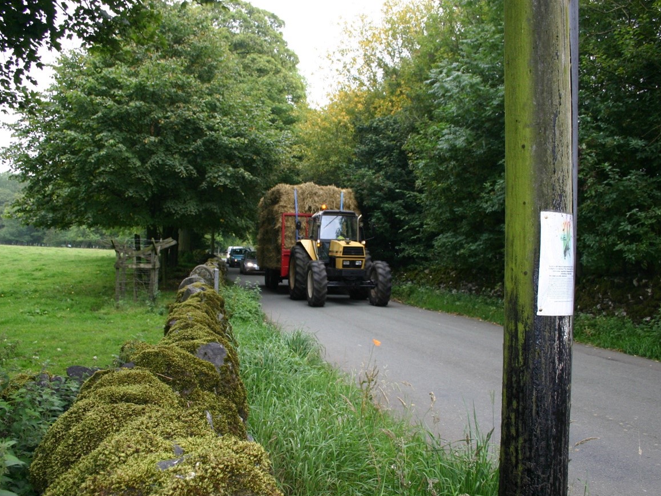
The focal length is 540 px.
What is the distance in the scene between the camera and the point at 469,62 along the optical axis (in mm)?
13388

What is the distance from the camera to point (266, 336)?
24.3ft

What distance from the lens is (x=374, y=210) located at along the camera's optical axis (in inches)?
857

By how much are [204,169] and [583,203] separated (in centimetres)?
1146

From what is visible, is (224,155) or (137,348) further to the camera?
(224,155)

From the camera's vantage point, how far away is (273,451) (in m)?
3.38

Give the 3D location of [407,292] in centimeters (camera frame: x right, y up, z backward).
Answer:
(257, -150, -1824)

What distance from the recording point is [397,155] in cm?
2170

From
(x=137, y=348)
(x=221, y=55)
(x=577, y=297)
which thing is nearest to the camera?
(x=137, y=348)

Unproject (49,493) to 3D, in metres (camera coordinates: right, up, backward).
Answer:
(-0.94, -0.82, -1.78)

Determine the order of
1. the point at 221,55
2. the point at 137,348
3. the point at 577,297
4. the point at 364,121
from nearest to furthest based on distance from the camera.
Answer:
1. the point at 137,348
2. the point at 577,297
3. the point at 221,55
4. the point at 364,121

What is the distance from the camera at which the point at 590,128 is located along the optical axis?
10245mm

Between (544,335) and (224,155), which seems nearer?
(544,335)

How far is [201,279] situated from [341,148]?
1672 cm

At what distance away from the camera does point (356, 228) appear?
678 inches

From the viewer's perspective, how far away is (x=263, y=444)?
11.3ft

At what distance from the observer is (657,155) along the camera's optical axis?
31.1ft

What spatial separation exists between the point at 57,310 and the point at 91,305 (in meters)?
1.02

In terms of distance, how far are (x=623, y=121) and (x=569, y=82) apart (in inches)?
357

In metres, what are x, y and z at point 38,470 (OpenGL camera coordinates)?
(-1.12, -0.85, -2.04)

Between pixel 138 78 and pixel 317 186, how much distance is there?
688cm

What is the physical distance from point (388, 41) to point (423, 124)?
8.84 metres
